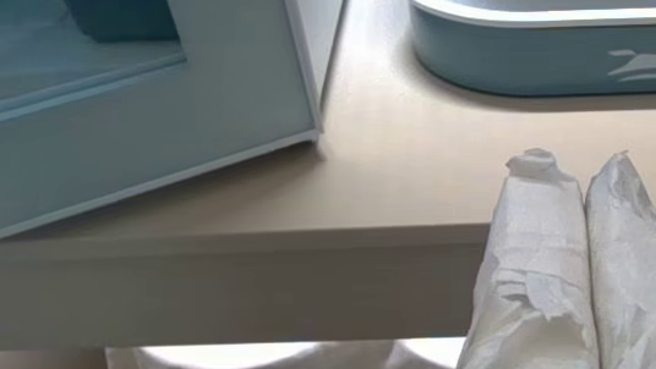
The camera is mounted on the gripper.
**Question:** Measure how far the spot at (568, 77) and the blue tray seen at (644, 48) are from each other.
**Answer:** 0.054 meters

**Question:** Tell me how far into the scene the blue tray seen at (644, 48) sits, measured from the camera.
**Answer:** 0.497 meters

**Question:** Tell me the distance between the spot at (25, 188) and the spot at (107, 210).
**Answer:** 0.045 meters

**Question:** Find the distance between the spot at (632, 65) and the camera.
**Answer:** 0.506 meters

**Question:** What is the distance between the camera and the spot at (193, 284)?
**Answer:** 0.509 meters

